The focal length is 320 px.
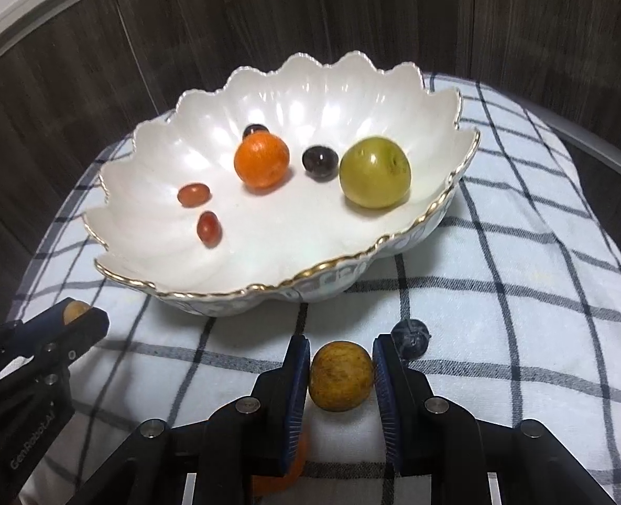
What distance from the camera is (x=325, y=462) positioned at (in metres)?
0.131

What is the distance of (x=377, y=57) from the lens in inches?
23.67

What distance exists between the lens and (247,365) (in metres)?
0.174

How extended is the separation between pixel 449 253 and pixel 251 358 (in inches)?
5.44

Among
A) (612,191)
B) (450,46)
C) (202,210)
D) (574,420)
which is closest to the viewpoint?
(574,420)

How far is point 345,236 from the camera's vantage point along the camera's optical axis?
0.212 meters

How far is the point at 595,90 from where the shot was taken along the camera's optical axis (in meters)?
0.281

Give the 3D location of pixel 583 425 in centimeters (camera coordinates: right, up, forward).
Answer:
(13.8, -9.0, 10.3)

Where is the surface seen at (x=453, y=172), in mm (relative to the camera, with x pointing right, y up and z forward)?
(77, 44, 159)

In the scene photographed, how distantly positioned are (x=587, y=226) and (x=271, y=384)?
0.242 metres

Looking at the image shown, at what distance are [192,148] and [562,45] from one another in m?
0.510

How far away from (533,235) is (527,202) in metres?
0.034

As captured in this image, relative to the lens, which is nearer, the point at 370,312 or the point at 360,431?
the point at 360,431

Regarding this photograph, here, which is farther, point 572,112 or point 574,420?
point 572,112

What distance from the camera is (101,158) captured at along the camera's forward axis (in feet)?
1.269

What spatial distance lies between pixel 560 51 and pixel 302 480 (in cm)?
56.6

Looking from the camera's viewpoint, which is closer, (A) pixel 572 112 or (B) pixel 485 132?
(B) pixel 485 132

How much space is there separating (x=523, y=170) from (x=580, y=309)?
5.41 inches

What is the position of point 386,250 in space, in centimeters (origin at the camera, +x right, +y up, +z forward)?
(3.6, 0.1, 15.1)

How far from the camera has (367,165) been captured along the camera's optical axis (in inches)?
7.59

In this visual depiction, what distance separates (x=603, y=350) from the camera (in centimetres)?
12.1

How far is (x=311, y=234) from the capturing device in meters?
0.219

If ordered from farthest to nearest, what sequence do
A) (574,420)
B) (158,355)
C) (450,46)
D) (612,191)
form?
1. (450,46)
2. (612,191)
3. (158,355)
4. (574,420)
